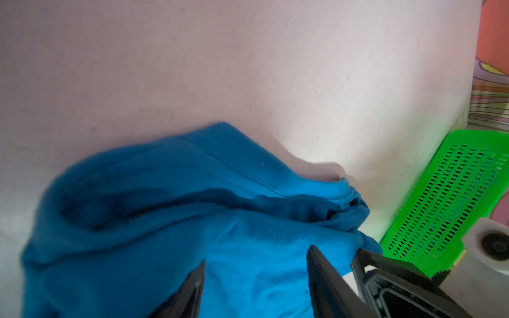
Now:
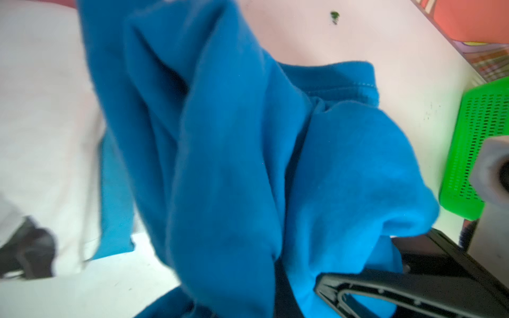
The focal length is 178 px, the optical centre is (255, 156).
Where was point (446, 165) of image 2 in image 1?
[397, 215]
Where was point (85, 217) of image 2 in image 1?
out of view
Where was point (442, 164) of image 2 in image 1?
[394, 215]
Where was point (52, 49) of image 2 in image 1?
out of view
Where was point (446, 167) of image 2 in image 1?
[396, 217]
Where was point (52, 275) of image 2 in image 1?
out of view
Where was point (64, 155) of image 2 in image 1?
out of view
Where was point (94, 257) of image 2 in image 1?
out of view
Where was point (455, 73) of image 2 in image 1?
[455, 108]
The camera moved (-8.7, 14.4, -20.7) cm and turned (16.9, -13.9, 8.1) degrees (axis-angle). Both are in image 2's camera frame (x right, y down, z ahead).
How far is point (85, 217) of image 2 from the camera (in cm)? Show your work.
Same point in image 1: out of view, so can't triangulate
Depth by eye ~ 15.3 cm
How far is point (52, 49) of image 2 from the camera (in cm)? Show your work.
Same point in image 1: out of view, so can't triangulate
Depth by eye ~ 13.5 cm
